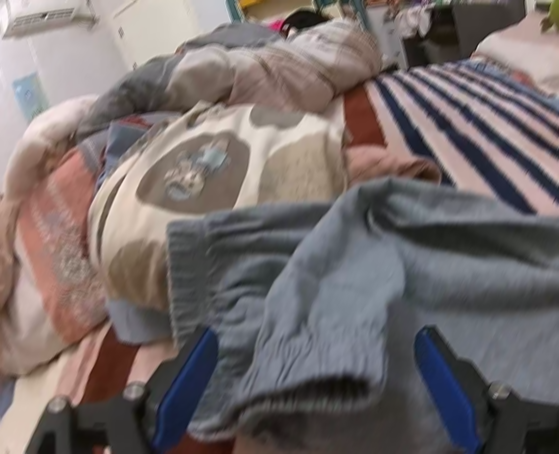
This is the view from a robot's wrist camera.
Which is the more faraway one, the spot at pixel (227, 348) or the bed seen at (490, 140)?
The bed seen at (490, 140)
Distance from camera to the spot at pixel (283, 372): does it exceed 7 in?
No
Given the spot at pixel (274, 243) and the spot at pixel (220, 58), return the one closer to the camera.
The spot at pixel (274, 243)
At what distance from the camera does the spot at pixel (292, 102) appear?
23.1 in
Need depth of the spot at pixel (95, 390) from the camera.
9.4 in
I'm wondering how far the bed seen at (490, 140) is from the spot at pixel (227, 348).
18.7 in
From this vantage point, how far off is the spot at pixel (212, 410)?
5.6 in
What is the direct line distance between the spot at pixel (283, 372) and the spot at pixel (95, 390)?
10.1 in
